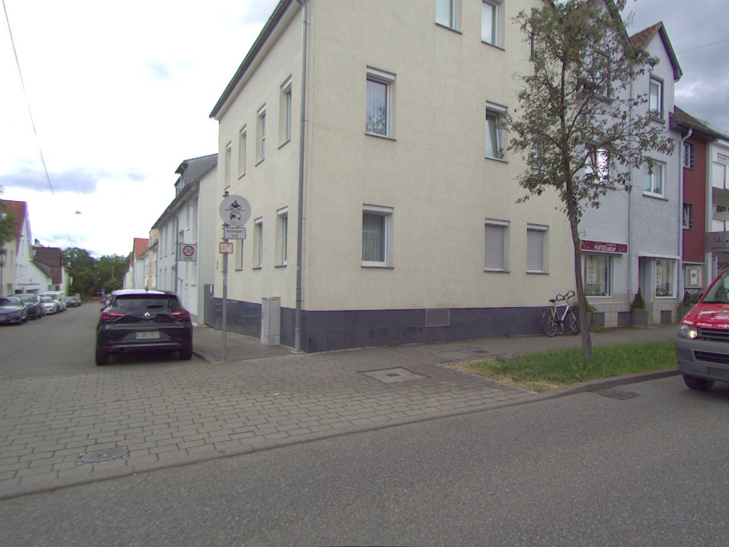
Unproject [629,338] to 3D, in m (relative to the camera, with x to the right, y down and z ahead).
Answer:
(6.58, 1.54, 11.05)

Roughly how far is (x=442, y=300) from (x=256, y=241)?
560 centimetres

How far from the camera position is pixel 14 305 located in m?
22.7

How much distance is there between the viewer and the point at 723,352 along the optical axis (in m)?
6.33

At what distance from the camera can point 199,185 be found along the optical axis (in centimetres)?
2069

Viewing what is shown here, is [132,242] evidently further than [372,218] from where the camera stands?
Yes

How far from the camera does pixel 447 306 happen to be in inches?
445

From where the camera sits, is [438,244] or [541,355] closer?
[541,355]

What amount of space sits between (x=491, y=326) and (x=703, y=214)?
55.3 ft

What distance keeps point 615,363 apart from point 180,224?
23.2 meters

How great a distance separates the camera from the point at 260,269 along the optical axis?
12.0 m

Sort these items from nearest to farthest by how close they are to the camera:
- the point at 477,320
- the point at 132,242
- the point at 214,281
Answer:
the point at 477,320 → the point at 214,281 → the point at 132,242

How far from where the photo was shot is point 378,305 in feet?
33.5

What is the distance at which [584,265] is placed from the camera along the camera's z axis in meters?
15.0

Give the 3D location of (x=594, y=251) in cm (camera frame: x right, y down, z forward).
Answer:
(776, -70, 1501)

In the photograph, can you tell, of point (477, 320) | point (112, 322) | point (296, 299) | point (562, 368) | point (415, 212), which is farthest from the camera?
point (477, 320)

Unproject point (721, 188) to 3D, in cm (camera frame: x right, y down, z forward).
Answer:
(1912, -434, 2377)

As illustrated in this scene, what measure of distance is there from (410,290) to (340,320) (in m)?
1.97

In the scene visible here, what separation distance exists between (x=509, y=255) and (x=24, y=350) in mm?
12312

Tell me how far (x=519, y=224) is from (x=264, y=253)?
7.08m

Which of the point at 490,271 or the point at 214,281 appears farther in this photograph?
the point at 214,281

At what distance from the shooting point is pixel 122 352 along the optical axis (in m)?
9.87

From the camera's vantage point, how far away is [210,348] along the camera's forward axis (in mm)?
10137
